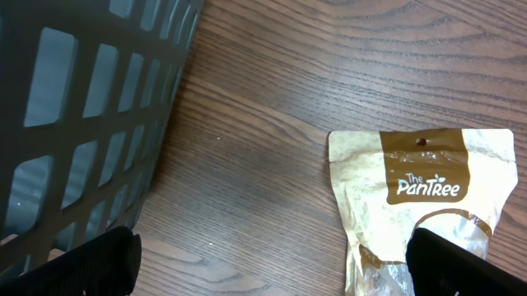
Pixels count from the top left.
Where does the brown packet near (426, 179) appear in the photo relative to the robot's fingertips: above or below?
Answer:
above
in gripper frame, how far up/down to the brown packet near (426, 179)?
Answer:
down 4.6 centimetres
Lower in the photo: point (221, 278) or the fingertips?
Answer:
point (221, 278)
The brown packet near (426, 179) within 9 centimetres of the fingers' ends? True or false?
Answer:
false
